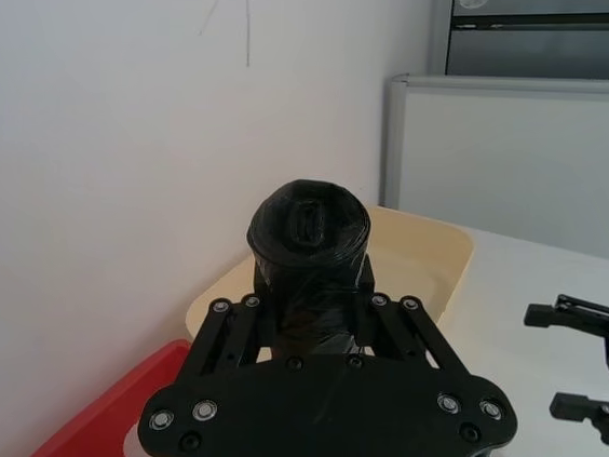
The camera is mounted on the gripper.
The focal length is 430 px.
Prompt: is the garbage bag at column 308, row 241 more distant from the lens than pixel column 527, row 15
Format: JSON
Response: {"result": false}

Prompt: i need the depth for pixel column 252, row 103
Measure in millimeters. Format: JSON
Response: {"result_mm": 476}

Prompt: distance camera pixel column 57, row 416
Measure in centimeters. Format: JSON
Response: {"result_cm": 36.5}

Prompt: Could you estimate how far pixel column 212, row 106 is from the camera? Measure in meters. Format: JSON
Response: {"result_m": 0.426}

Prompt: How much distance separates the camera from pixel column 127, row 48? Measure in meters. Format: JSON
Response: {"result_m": 0.332}

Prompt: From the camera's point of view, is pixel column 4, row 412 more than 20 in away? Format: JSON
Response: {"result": false}

